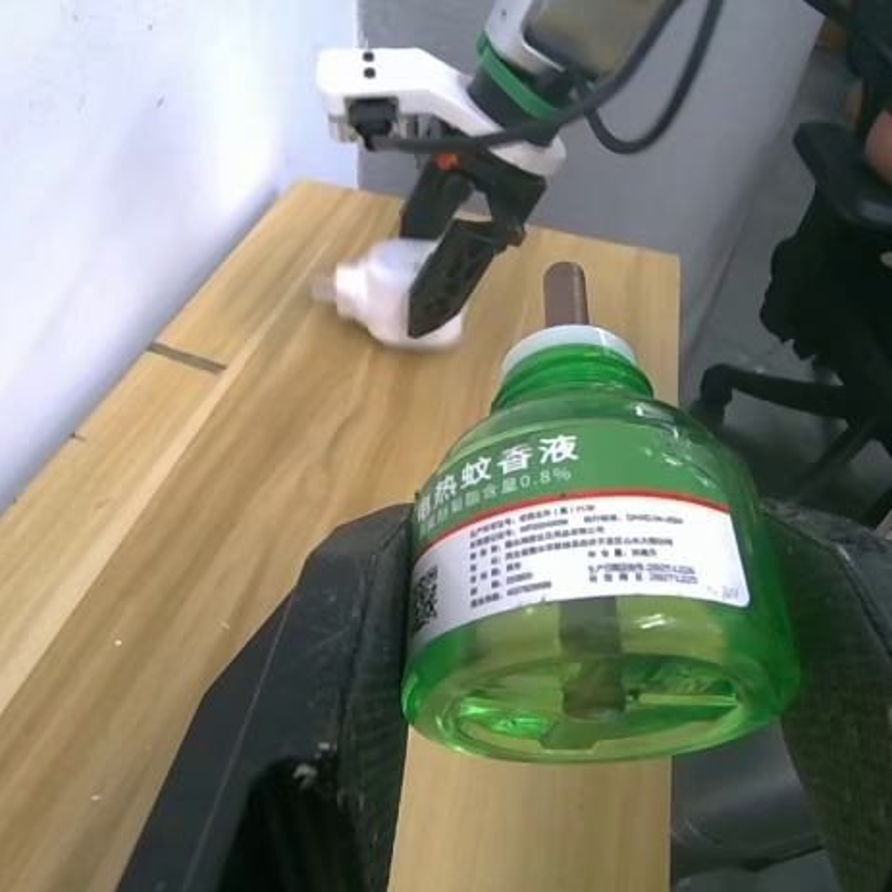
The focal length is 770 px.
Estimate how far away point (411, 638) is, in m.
0.076
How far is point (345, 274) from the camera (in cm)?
43.3
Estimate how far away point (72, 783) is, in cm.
26.0
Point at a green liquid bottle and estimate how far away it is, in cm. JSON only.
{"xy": [602, 621], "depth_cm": 6.6}
